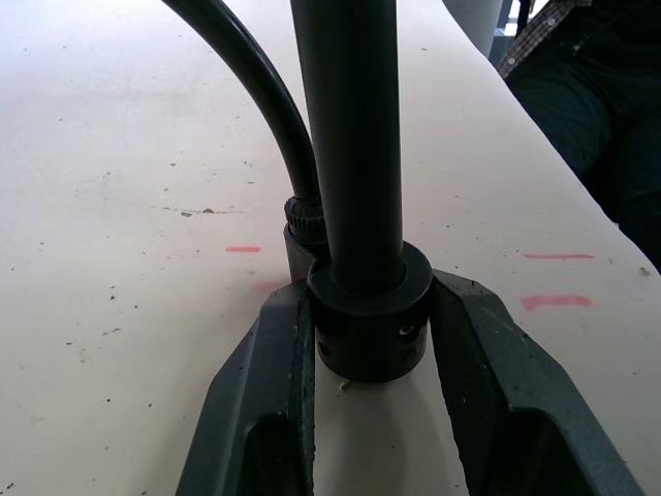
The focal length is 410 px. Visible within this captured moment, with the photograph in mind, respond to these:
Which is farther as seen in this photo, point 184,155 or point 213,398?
point 184,155

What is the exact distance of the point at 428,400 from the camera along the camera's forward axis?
0.322 feet

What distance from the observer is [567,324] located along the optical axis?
0.367 feet

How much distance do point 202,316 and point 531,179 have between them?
0.133 meters

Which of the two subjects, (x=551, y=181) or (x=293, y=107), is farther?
(x=551, y=181)

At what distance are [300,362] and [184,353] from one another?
0.172ft

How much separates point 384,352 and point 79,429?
72 mm

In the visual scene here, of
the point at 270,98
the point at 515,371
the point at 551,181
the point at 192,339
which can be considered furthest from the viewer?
the point at 551,181

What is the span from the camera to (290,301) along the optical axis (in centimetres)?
8.1

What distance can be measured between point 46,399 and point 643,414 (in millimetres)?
142

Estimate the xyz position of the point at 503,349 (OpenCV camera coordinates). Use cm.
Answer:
(2.8, 1.6, 6.5)

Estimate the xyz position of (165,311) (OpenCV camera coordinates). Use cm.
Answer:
(-4.7, 1.8, 11.5)

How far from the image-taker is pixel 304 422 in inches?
2.60

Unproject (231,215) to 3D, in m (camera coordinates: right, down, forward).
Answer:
(-0.035, -0.012, 0.145)

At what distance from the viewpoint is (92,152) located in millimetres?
176

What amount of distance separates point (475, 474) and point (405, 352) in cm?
2.7

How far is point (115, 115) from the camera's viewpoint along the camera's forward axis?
0.199 meters

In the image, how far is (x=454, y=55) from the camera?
0.825ft

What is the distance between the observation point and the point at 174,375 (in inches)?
3.99

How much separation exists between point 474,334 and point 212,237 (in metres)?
0.095

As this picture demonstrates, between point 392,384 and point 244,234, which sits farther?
point 244,234

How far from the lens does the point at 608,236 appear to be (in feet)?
0.444

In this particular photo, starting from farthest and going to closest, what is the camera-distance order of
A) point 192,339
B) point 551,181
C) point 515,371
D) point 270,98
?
point 551,181
point 192,339
point 270,98
point 515,371
